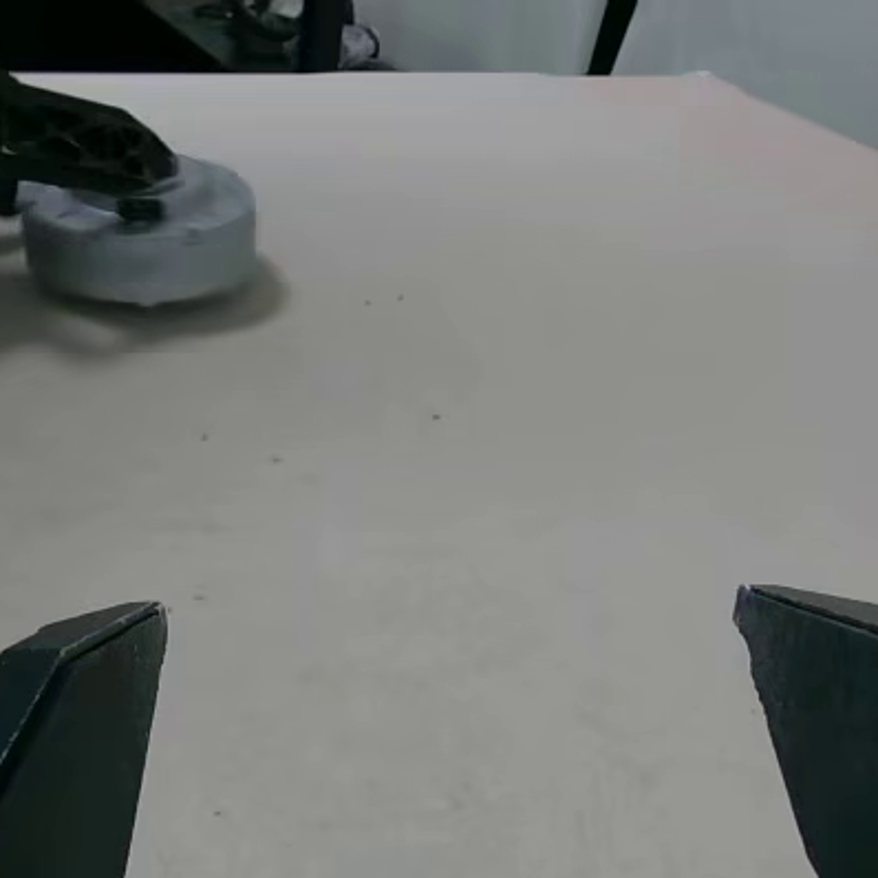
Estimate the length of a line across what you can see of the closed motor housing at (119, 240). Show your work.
Actual size ~ 8.3 cm
Edge pixels: (26, 259), (253, 214)
Size in the image = sqrt((253 - 26)**2 + (259 - 214)**2) = 231 px
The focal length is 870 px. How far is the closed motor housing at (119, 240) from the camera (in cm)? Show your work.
Depth = focal length * actual size / size in the image = 870 * 8.3 / 231 = 31.3 cm
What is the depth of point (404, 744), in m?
0.192
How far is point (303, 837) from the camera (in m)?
0.172
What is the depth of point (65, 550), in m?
0.223
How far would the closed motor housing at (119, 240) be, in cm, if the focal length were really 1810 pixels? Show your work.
Depth = focal length * actual size / size in the image = 1810 * 8.3 / 231 = 65.0 cm
